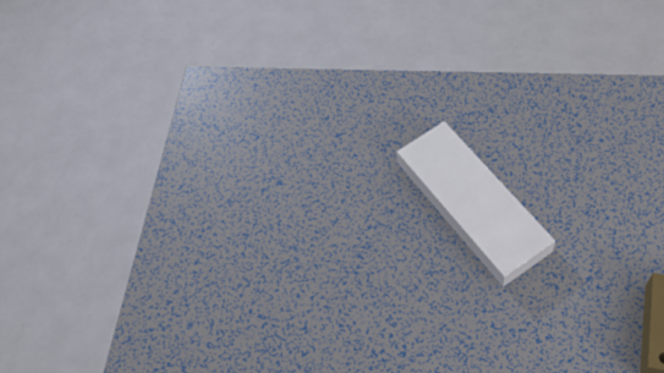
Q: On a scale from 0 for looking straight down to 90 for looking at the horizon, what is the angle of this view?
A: 31°
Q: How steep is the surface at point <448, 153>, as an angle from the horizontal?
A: 0°
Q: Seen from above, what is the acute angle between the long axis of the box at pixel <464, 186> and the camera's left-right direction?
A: 57°
